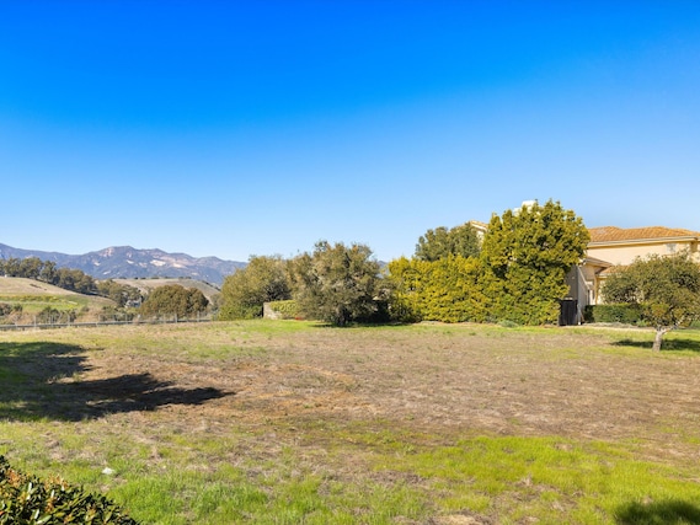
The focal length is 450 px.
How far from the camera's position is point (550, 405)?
11101 millimetres

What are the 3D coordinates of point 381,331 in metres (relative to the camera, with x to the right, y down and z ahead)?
(2.25, 4.94, 31.88)

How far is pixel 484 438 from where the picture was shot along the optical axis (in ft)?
27.2

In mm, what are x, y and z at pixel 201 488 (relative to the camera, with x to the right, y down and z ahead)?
(-1906, 2894, 5618)

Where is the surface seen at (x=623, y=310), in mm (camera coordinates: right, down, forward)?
(21581, 3821, 36038)

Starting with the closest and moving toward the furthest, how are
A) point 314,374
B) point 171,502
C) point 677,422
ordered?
point 171,502, point 677,422, point 314,374

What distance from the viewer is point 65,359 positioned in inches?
709

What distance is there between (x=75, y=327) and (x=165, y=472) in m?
35.3

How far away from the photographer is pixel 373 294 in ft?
116

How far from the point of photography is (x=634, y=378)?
1480cm

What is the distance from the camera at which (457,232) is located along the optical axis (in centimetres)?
5588

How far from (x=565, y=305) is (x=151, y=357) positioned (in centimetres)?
3159

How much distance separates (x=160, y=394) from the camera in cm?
1219

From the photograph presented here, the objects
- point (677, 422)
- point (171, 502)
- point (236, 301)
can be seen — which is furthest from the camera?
point (236, 301)

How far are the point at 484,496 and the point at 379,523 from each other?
1.66m

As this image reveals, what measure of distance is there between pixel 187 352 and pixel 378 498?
55.6 ft

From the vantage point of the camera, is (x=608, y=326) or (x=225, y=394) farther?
(x=608, y=326)

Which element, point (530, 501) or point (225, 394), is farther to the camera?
point (225, 394)

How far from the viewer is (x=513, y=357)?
19.4 metres

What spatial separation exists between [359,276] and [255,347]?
1377cm

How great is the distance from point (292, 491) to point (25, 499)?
3.46 meters

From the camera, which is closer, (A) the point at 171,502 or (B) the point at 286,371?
(A) the point at 171,502

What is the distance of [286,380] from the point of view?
14331 millimetres
